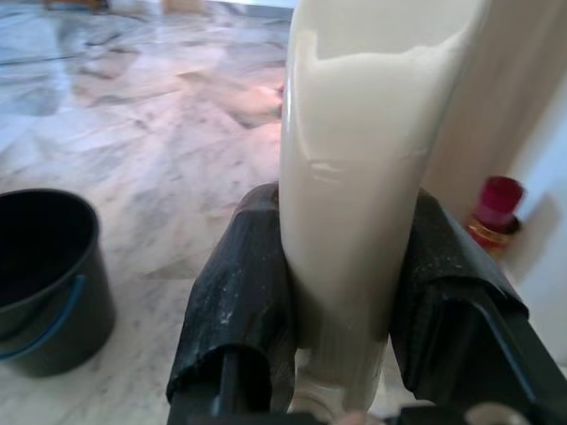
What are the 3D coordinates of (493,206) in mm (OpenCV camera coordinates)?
(453, -12, 813)

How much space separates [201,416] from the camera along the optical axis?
0.086 meters

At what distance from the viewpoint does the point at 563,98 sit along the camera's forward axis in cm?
81.6

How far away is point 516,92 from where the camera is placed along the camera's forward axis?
0.828m

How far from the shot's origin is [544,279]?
2.670 feet

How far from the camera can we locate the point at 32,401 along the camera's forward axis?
0.785m

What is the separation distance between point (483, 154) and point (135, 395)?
0.968m

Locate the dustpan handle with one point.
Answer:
[359, 174]

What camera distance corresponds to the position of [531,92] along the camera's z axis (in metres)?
0.827

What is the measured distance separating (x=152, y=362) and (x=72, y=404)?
16.4 centimetres

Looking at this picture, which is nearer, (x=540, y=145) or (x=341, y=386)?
(x=341, y=386)

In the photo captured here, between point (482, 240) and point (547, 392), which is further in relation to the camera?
point (482, 240)

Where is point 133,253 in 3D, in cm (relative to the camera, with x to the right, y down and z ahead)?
(-39.9, 11.0, 102.5)

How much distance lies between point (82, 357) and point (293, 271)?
0.900 metres

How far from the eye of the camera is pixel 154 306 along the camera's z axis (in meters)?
0.913

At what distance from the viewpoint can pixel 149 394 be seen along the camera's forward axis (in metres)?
0.794

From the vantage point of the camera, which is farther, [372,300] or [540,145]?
[540,145]

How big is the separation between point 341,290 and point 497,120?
38.33 inches
